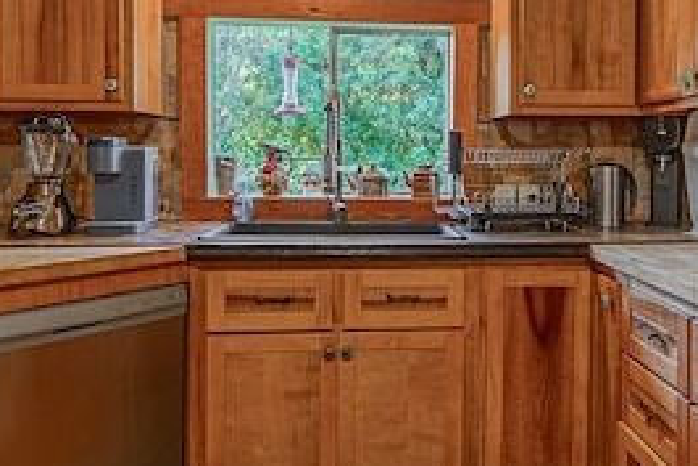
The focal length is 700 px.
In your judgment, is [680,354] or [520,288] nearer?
[680,354]

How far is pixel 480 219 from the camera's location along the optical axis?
8.11 feet

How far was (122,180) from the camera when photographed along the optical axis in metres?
2.38

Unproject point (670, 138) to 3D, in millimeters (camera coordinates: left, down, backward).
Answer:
(-1225, -362, -2508)

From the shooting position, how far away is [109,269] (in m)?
1.98

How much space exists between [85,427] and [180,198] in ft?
3.42

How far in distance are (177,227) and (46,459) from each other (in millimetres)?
906

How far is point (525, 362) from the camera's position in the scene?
2.17 meters

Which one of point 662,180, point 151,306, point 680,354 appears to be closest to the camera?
point 680,354

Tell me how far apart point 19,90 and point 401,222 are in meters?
1.38

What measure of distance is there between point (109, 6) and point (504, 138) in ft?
4.96

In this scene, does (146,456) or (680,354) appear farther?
(146,456)

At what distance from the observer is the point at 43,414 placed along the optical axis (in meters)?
1.90

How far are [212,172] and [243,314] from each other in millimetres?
822

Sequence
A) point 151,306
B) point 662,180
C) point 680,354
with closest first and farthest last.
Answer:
point 680,354, point 151,306, point 662,180

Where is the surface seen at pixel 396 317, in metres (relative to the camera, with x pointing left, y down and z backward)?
(-0.16, 0.25, -2.17)

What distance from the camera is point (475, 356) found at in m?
2.18

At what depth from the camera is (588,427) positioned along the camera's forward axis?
218cm

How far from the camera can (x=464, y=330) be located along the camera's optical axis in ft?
7.11

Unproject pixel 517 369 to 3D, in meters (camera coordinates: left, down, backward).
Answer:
(-0.53, 0.41, -2.17)

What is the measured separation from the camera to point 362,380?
2.20 m

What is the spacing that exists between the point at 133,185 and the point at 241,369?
701 mm

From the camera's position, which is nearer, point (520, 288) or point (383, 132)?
point (520, 288)
